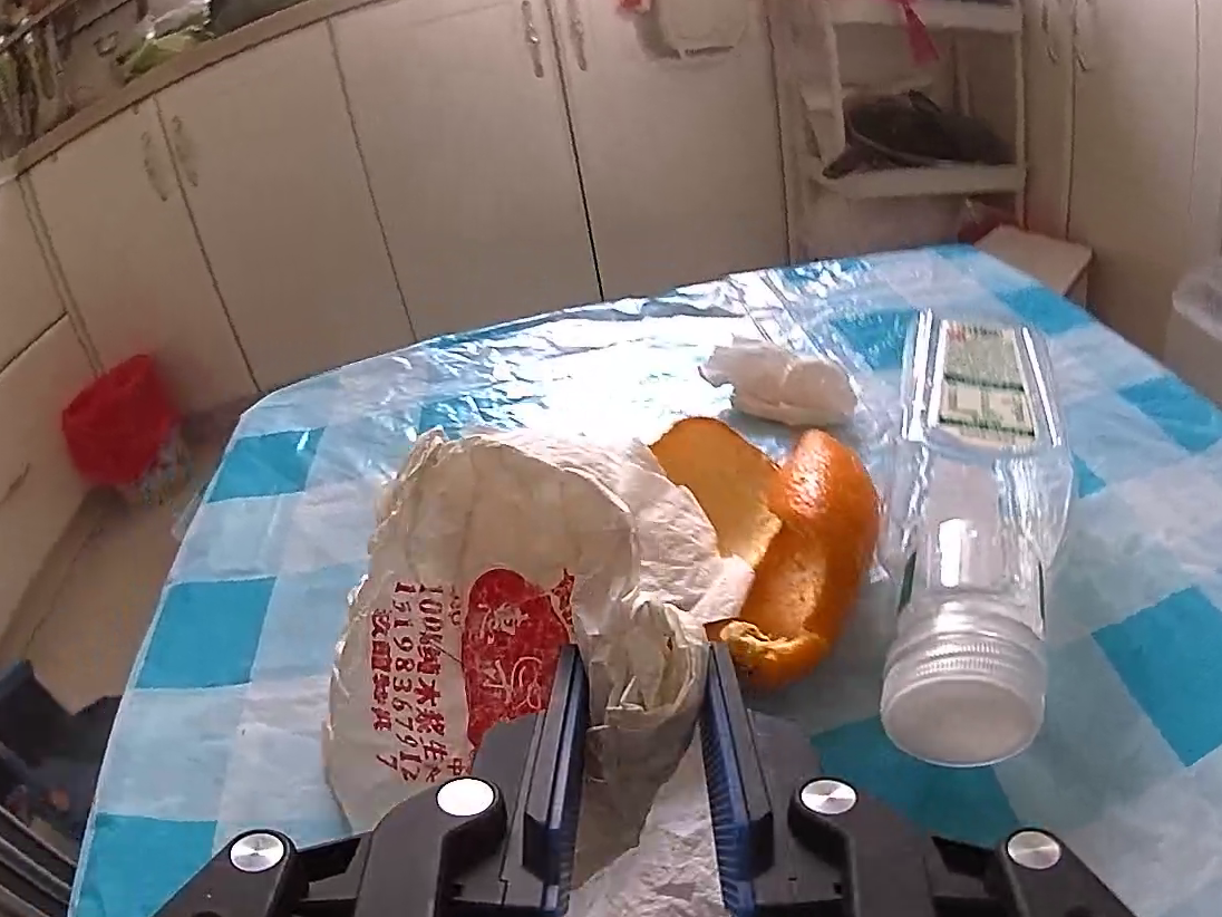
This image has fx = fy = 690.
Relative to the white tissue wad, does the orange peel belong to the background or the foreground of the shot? the foreground
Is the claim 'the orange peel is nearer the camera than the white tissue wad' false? no
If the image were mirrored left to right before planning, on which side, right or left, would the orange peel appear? left
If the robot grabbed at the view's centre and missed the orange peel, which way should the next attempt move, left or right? right
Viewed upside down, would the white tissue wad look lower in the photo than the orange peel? yes
